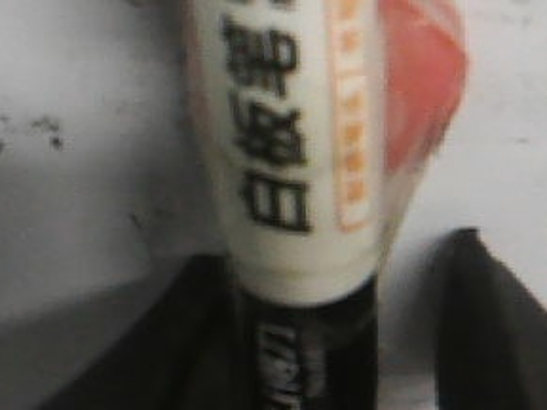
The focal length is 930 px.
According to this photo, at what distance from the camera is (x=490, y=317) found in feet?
0.32

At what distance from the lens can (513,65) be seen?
0.354 ft

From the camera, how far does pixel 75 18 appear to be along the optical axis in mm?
108

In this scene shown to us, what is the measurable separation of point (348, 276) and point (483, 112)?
0.03 meters

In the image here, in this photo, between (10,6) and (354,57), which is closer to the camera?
(354,57)

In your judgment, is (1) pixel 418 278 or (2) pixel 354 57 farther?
(1) pixel 418 278

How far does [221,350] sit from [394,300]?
0.105 ft

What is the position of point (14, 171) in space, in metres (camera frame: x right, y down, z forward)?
(-0.032, -0.004, 0.119)

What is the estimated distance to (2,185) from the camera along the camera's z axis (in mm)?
120

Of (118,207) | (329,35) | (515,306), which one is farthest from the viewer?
(118,207)

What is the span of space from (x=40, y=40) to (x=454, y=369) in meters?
0.06

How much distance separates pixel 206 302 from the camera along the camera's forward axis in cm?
10.3

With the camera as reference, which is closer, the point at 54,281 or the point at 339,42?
the point at 339,42

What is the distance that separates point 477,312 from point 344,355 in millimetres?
15

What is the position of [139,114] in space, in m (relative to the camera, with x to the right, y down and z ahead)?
(-0.016, -0.011, 0.114)

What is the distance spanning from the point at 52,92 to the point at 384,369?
0.187 ft

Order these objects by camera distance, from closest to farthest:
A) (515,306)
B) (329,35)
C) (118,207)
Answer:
1. (329,35)
2. (515,306)
3. (118,207)

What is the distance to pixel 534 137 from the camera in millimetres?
115

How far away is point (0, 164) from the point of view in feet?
0.39

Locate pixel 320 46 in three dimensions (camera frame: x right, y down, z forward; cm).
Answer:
(0.4, -1.3, 7.6)

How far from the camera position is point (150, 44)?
4.27 inches

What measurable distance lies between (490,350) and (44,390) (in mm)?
68

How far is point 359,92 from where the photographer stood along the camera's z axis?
7.9cm
